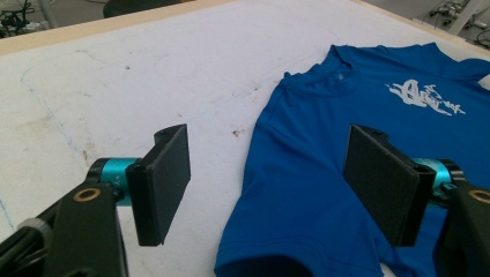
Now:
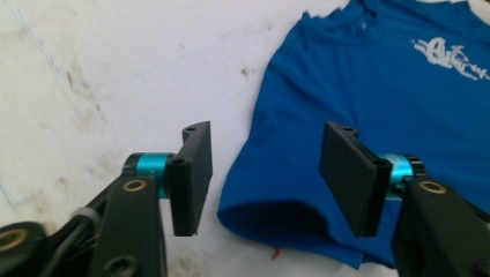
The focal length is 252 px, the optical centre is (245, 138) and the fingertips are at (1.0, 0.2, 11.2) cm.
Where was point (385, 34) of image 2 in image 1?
[361, 82]
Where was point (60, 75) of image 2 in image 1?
[77, 153]
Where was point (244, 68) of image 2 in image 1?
[235, 129]
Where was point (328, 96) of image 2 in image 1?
[312, 148]
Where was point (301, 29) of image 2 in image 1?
[283, 87]
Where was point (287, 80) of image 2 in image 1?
[273, 137]
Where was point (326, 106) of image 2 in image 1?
[311, 159]
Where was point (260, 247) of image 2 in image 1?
out of view
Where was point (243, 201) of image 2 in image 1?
[238, 256]
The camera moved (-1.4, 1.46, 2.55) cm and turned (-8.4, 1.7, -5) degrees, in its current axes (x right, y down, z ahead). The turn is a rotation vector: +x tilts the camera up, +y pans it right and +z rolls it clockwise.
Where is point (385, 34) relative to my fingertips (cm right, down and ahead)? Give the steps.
Same point in image 1: (361, 82)
Lens distortion: small
Without the rotation = (361, 82) rotated by (8.4, -1.7, 5) degrees = (363, 53)
Shift in x = 363 − 385 = -22 px
Pixels from centre = 363 − 245 = 118 px
Depth = (focal length × move right − pixels from centre × move ahead) / shift = (252 × (-1.4) − 118 × 2.55) / (-22) = (-352.8 − 300.9) / (-22) = -653.7 / (-22) = 29.7 cm
Right of the camera ≈ 16.7 cm
Down from the camera ≈ -12.5 cm
Offset = (right, down, depth) − fingertips = (16.7, -12.5, 29.7) − (1.0, 0.2, 11.2) = (15.7, -12.7, 18.5) cm
Between the fingers? no
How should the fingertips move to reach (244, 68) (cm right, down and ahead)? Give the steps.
Same point in image 1: (235, 129)
Lens distortion: small
Without the rotation = (235, 129) rotated by (8.4, -1.7, 5) degrees = (230, 90)
Shift in y = 90 − 68 = 22 px
Pixels from centre = 90 − 138 = -48 px
Depth = (focal length × move down − pixels from centre × move ahead) / shift = (252 × 1.46 − (-48) × 2.55) / 22 = (367.92 − (-122.4)) / 22 = 490.32 / 22 = 22.3 cm
Right of the camera = (x − centre x) × depth / focal length = (244 − 245) × 22.3 / 252 = -0.1 cm
Down from the camera = (y − centre y) × depth / focal length = (68 − 138) × 22.3 / 252 = -6.2 cm
Offset = (right, down, depth) − fingertips = (-0.1, -6.2, 22.3) − (1.0, 0.2, 11.2) = (-1.1, -6.4, 11.1) cm
Between the fingers? no
